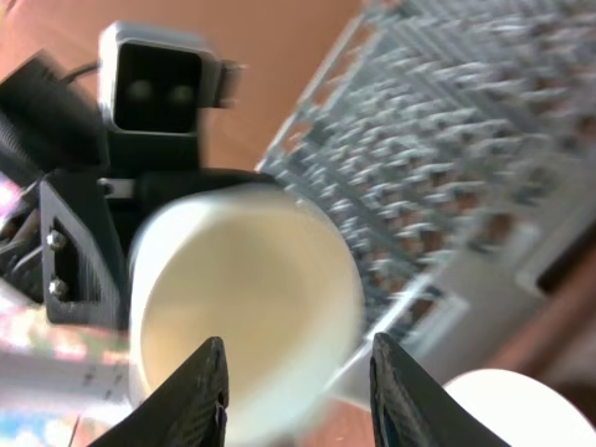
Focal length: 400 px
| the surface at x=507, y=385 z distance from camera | 25.7 cm |
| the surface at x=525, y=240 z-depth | 27.8 cm |
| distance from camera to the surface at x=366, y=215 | 52.2 cm |
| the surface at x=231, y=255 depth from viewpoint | 11.4 cm |
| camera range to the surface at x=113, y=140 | 18.3 cm |
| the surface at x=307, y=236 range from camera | 11.4 cm |
